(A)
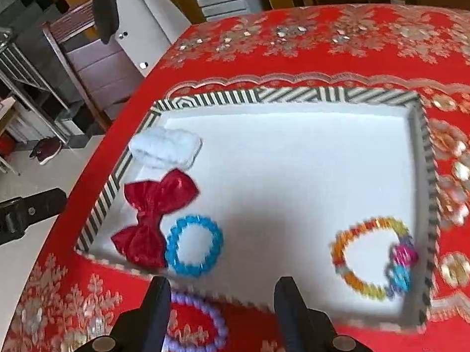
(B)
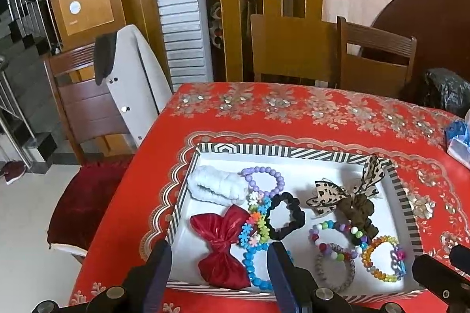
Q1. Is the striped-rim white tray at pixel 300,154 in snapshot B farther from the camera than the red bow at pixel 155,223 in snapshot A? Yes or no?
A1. Yes

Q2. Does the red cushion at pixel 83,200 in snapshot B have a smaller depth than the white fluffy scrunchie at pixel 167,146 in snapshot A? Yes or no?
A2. No

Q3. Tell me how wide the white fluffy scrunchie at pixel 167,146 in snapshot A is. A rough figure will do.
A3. Approximately 5 cm

